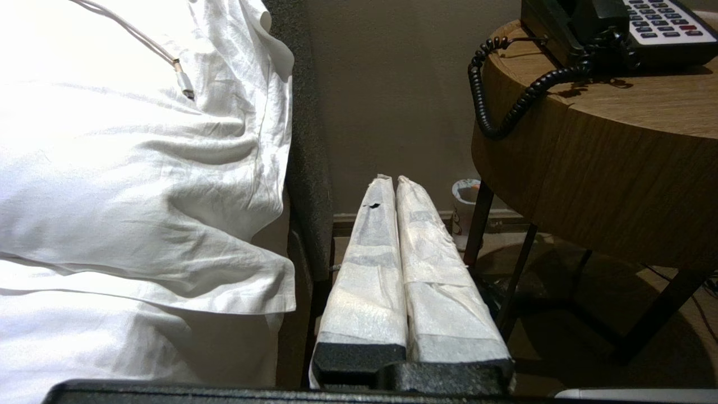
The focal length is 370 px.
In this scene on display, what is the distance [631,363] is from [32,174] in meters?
1.003

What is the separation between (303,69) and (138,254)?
44.5cm

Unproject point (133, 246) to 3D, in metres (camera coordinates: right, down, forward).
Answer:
(-0.157, 0.027, 0.250)

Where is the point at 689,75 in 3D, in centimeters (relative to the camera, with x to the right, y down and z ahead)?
(35.8, -14.3, 38.1)

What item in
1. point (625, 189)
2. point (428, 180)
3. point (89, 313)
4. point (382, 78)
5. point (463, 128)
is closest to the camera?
point (89, 313)

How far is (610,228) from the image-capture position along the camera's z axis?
37.6cm

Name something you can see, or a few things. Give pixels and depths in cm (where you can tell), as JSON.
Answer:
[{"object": "cord", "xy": [525, 99]}, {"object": "cup", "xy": [464, 196], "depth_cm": 93.4}]

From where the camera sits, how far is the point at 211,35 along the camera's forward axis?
0.384 metres

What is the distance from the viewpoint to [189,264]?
26.9cm

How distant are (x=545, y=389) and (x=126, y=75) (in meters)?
0.856

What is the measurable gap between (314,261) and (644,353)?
732mm

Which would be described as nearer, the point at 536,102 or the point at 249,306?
the point at 249,306

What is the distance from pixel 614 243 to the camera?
1.264 ft

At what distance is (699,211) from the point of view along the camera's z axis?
0.327 metres

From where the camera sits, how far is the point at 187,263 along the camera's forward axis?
0.268 m

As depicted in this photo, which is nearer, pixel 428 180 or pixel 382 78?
pixel 382 78

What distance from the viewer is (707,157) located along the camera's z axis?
0.294 meters

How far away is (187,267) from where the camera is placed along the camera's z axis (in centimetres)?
26.8
